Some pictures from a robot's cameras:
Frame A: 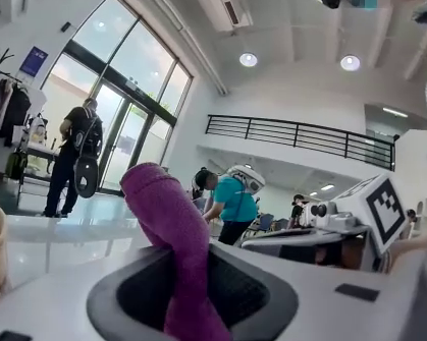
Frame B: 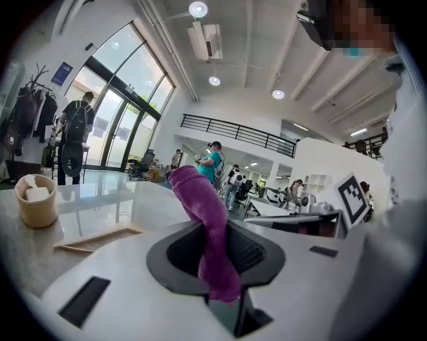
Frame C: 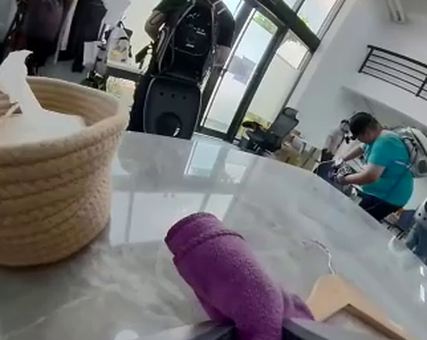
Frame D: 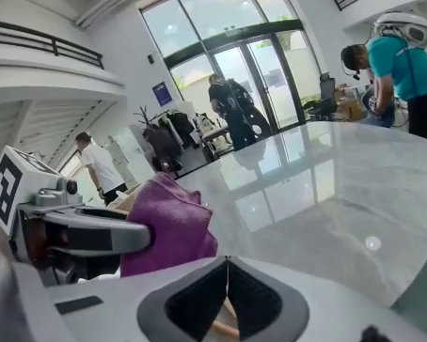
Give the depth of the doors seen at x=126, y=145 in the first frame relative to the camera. ~3.42 meters
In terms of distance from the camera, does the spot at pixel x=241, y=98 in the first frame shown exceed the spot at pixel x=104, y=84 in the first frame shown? yes
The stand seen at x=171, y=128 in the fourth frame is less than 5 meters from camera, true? yes
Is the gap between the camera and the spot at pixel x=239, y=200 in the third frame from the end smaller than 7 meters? yes
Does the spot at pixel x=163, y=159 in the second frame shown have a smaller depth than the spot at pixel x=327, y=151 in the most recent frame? no
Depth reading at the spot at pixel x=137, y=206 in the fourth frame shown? ~0.13 meters
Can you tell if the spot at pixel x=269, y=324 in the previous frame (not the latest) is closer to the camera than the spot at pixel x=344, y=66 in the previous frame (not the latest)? yes
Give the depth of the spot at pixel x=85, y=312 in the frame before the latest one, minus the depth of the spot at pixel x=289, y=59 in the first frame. -4.66 meters
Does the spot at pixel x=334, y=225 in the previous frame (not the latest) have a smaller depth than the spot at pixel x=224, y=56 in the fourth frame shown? yes
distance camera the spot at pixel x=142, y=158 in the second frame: ~3.85 meters
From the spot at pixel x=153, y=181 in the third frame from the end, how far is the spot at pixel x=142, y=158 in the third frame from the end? ~1.25 meters
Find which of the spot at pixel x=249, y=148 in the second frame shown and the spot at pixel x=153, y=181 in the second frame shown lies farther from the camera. the spot at pixel x=249, y=148 in the second frame shown
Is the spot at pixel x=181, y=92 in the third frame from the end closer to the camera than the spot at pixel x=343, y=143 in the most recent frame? no
